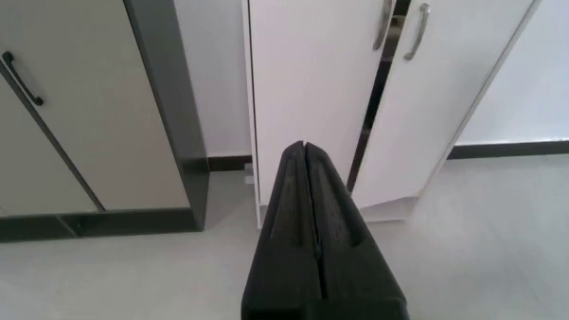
Operator: Find the depth of the surface at (x=115, y=133).
A: 624 mm B: 986 mm
Robot: A: 624 mm
Operator: Find the depth of the surface at (x=133, y=179).
A: 727 mm B: 406 mm
Robot: A: 727 mm
Operator: Find the depth of the surface at (x=483, y=5).
A: 838 mm B: 513 mm C: 1368 mm
Robot: B: 513 mm
Operator: Find the depth of the surface at (x=226, y=197).
A: 1954 mm B: 1009 mm
Robot: B: 1009 mm
